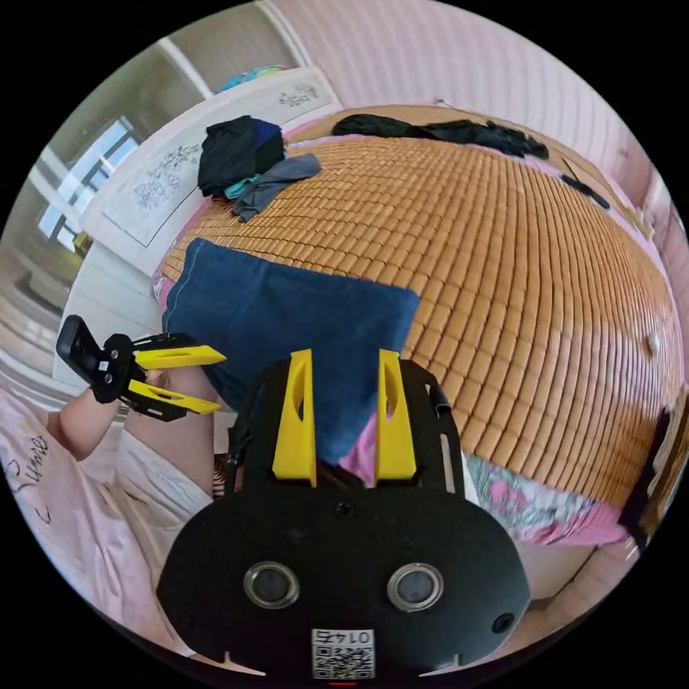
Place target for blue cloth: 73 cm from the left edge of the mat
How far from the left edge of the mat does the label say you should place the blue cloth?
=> 73 cm
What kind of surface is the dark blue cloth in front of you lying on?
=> It is lying on a bed covered with a brown tiled mat.
Estimate how far from the lens the point at (287, 323) is. Report lengths in inches. No need to be exact.
=> 12 inches
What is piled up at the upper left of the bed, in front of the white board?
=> Dark folded clothes
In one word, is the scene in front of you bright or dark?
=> Bright
